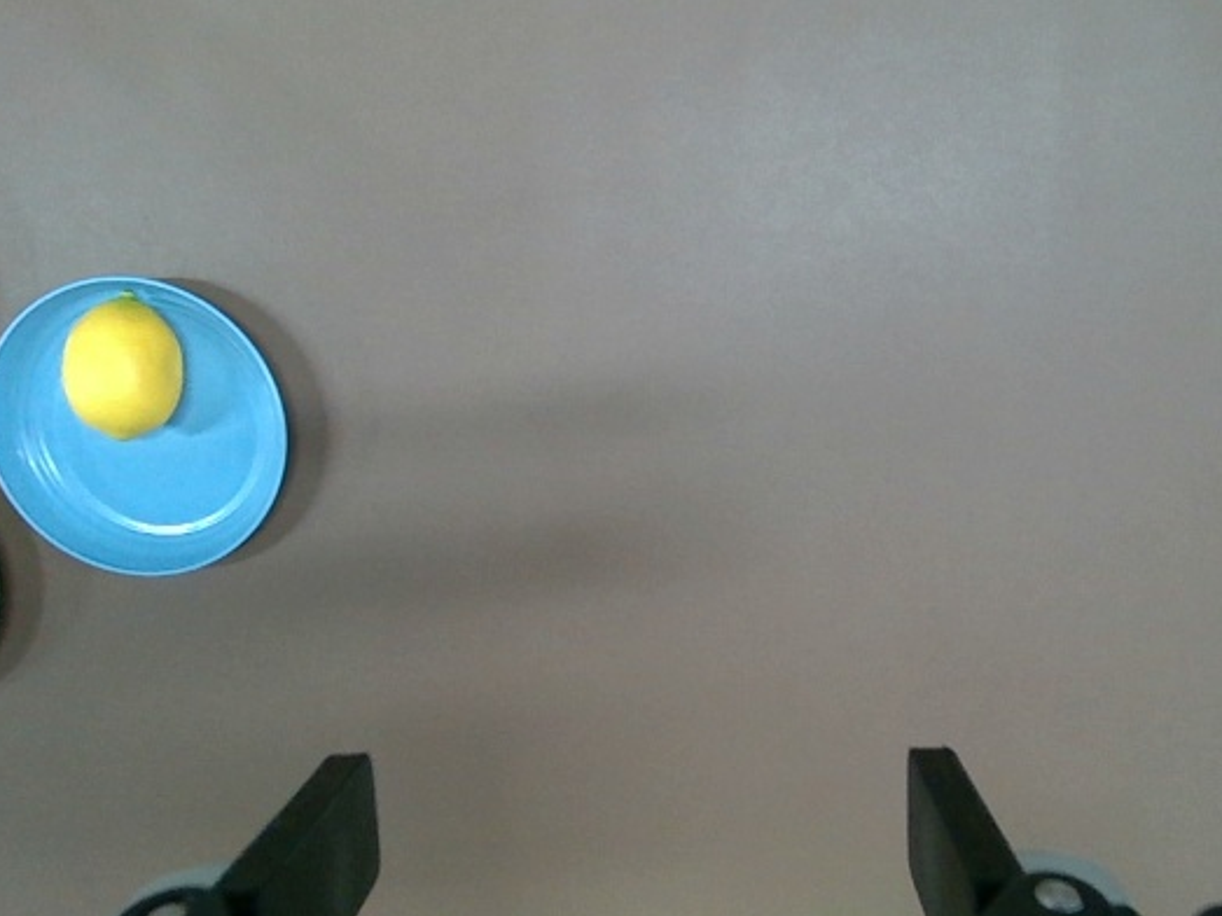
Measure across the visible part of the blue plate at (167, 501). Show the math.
Physical size ≈ 19.8 cm
Endpoints: (134, 279), (134, 573)
Apparent size = 573 − 279 = 294 px
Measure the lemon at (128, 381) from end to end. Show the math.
Physical size ≈ 8.1 cm
Endpoints: (92, 308), (152, 429)
Apparent size = √((152 − 92)² + (429 − 308)²) = 135 px
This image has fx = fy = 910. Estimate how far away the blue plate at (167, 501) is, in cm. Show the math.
Distance = focal length × physical size / apparent size = 910 × 19.8 / 294 = 61.3 cm
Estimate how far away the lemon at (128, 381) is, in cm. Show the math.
Distance = focal length × physical size / apparent size = 910 × 8.1 / 135 = 54.6 cm
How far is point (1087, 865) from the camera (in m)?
0.659
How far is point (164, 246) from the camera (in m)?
0.589
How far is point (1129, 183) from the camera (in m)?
0.572
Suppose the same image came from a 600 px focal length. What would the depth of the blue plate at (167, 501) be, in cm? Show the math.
Distance = focal length × physical size / apparent size = 600 × 19.8 / 294 = 40.4 cm
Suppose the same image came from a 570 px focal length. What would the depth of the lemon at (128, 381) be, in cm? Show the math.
Distance = focal length × physical size / apparent size = 570 × 8.1 / 135 = 34.2 cm
